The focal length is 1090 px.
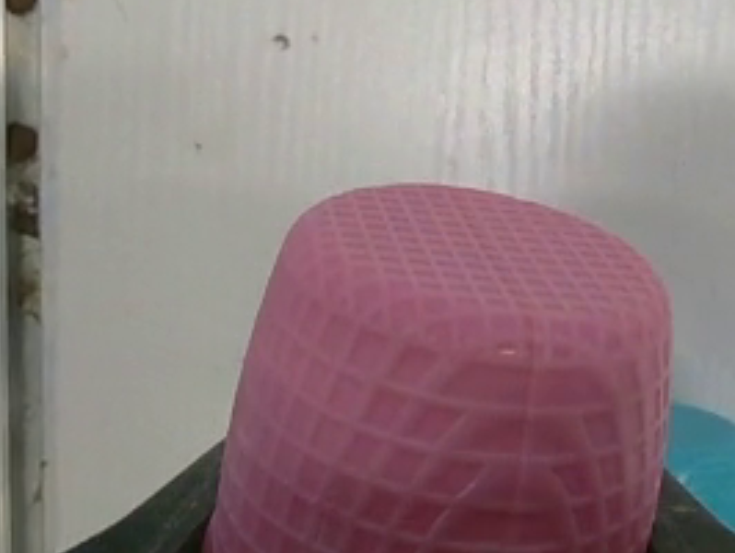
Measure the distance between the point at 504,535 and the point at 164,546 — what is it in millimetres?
34

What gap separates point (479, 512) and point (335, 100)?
13.9cm

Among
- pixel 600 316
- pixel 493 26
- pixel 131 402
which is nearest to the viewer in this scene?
pixel 600 316

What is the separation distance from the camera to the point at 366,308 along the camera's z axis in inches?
3.73

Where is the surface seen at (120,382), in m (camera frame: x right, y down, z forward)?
(-0.052, 0.023, 0.237)

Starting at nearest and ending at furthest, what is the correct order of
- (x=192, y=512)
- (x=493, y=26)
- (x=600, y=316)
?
(x=600, y=316) → (x=192, y=512) → (x=493, y=26)

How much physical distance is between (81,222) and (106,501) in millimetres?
61

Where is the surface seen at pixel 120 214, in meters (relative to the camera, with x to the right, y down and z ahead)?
(-0.051, -0.013, 0.233)

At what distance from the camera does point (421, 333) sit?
9.2 centimetres

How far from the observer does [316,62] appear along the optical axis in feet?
0.718

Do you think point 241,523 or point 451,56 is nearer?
point 241,523

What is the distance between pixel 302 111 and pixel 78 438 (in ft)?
0.285

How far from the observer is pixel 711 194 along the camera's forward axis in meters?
0.203

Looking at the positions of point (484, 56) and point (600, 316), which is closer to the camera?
point (600, 316)

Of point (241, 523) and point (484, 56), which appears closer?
point (241, 523)

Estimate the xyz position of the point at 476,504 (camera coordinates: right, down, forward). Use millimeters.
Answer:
(9, 20, 92)

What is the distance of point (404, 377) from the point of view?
0.092 meters

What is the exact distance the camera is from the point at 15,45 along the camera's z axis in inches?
9.74

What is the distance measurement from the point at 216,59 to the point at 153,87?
0.049 ft

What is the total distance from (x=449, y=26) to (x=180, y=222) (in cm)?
6.8

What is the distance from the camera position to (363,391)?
0.306 feet

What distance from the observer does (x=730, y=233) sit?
0.665 ft

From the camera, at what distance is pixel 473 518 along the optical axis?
92 millimetres
